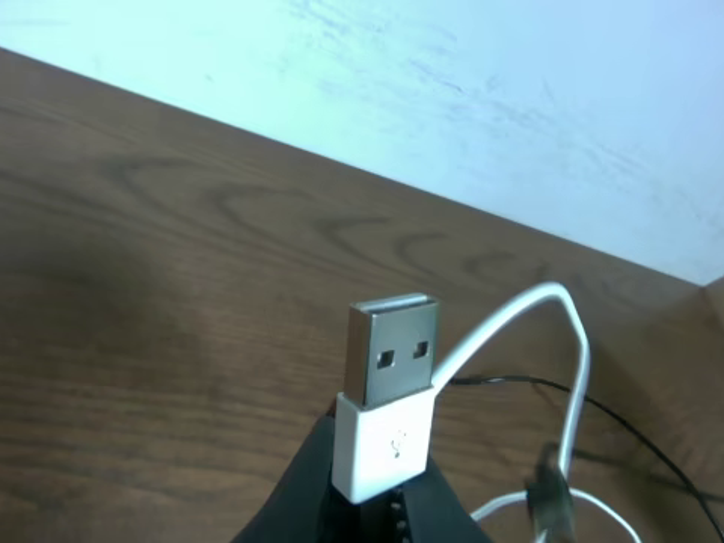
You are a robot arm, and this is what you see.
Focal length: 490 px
the spot at pixel 255,328 distance to camera	39.5 centimetres.
the spot at pixel 655,77 distance to camera	52.2 centimetres.
measured depth of the spot at pixel 202,423	33.5 centimetres.
the spot at pixel 246,442 depth	34.4 centimetres.
the spot at pixel 154,287 observed depth	36.7 centimetres.
measured depth of the spot at pixel 98,305	33.8 centimetres.
measured depth of the spot at pixel 617,50	48.8 centimetres.
